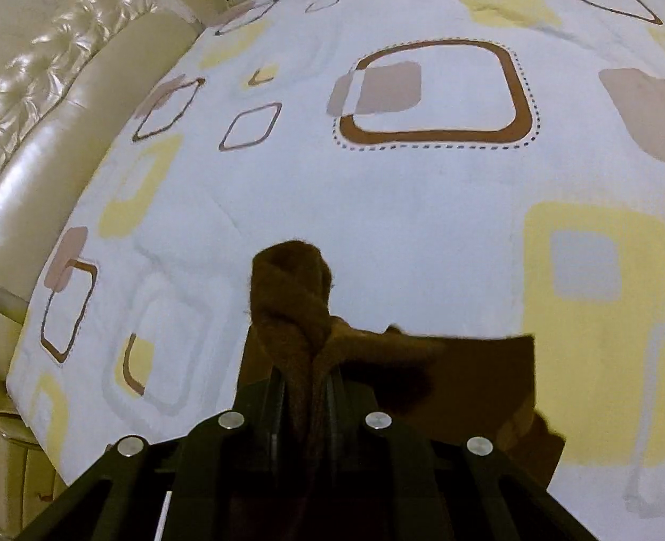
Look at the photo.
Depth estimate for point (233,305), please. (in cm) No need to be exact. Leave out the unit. 33
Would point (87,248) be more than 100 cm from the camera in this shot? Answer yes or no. No
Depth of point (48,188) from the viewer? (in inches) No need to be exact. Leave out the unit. 26
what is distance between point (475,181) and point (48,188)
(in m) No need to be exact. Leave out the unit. 1.02
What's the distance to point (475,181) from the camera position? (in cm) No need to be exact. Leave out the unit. 29
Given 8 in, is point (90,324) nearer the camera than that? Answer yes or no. No
